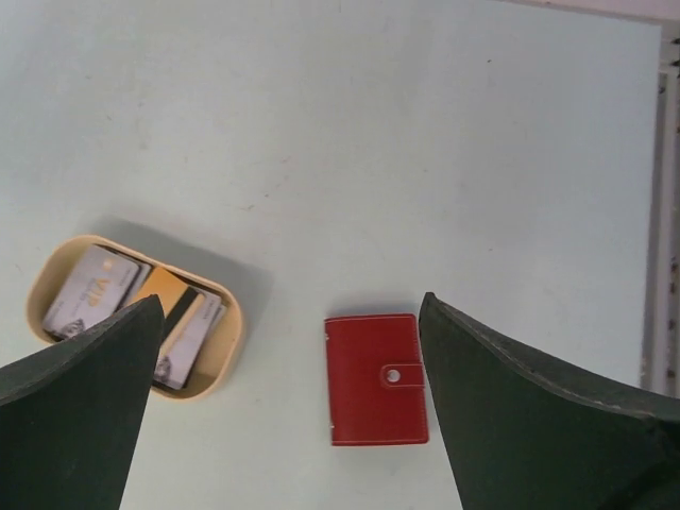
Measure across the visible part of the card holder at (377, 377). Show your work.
Physical size ≈ 10.3 cm
Edge pixels: (371, 315), (380, 444)
Size in the image = √((380 − 371)² + (444 − 315)²) = 129 px
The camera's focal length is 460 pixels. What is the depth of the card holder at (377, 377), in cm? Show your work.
Depth = focal length × physical size / size in the image = 460 × 10.3 / 129 = 36.7 cm
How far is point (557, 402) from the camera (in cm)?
7.2
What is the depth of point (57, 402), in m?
0.083
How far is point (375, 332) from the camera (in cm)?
38.8
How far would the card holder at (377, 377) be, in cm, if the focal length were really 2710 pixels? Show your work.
Depth = focal length × physical size / size in the image = 2710 × 10.3 / 129 = 216.4 cm
